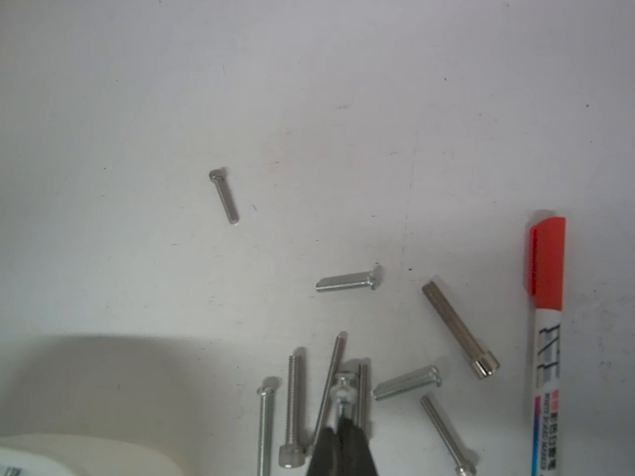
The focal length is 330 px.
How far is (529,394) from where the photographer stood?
5.81 inches

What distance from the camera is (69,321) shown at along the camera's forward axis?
0.221 meters

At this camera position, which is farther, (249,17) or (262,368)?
(249,17)

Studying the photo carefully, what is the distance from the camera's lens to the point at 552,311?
0.148 metres

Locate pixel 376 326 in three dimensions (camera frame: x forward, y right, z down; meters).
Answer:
(0.174, 0.032, 0.044)

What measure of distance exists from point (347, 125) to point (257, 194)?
0.070m

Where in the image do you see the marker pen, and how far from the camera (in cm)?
(545, 371), 14.2 cm

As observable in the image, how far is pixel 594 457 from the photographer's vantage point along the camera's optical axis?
0.135 meters

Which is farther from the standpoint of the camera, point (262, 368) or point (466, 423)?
point (262, 368)

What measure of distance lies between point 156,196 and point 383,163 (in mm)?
154

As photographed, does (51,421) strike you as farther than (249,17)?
No

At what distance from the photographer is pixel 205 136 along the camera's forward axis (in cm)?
24.0

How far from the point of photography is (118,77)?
0.279 metres

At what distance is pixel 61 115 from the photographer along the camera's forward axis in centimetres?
28.2

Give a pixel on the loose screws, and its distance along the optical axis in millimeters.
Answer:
[293,413], 167 millimeters

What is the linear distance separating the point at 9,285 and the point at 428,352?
0.935ft

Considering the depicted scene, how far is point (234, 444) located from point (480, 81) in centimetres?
23.9

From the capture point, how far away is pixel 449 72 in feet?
0.685

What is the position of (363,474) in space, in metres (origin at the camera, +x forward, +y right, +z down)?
(0.071, 0.010, 0.049)
